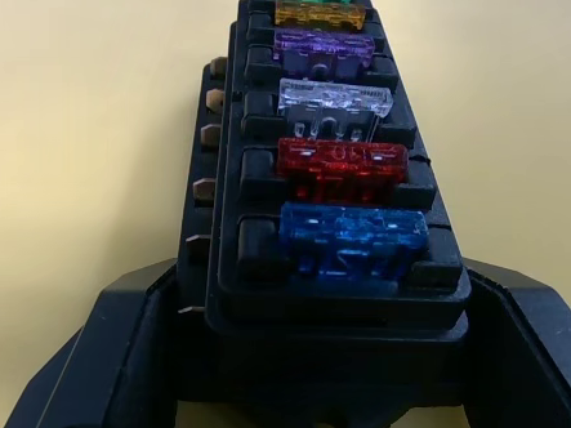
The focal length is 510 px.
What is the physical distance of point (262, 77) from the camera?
0.11 metres

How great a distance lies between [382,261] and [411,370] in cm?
1.9

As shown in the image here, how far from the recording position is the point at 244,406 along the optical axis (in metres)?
0.08

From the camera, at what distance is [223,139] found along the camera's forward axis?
104mm

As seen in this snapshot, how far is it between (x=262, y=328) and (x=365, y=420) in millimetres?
23

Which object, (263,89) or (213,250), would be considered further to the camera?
(263,89)

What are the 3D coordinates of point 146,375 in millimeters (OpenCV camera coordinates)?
(-18, 21, 66)

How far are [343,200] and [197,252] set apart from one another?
0.087ft

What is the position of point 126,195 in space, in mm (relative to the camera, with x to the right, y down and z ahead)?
(-38, -4, 122)

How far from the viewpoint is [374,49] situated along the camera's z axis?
0.401 feet

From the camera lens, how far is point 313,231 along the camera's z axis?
0.233 feet

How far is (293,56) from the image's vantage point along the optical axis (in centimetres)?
11.2

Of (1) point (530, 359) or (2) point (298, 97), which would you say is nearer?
(1) point (530, 359)

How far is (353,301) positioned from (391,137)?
40mm

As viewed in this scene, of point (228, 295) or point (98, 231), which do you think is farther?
point (98, 231)

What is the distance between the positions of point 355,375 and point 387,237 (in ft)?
0.07

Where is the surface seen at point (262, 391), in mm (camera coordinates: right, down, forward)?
(-3, 27, 78)

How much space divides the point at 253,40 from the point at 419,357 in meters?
0.08

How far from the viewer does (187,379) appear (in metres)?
0.08

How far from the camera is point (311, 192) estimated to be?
0.282ft

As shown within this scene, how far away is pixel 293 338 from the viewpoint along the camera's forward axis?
0.237 feet
